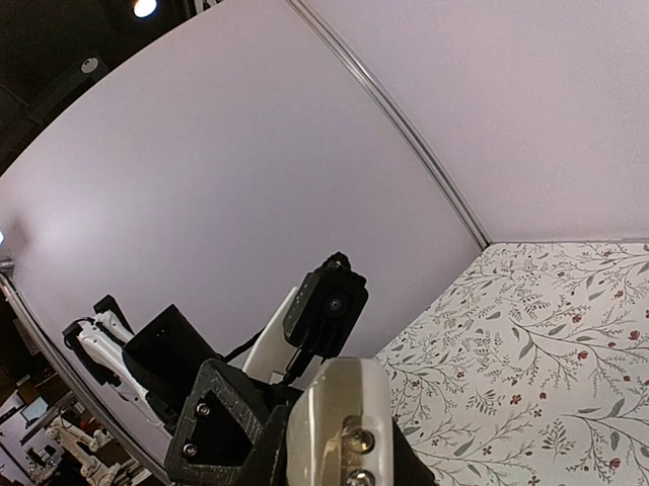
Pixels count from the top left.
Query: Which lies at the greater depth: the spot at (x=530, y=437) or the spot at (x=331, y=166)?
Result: The spot at (x=331, y=166).
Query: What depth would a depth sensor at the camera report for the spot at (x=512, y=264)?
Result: 25.7 inches.
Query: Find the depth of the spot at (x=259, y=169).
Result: 29.6 inches.
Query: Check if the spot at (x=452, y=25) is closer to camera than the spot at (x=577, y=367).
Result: Nope.
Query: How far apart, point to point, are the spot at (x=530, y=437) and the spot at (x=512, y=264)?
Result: 16.5 inches.
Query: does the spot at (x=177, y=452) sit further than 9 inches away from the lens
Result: Nope.
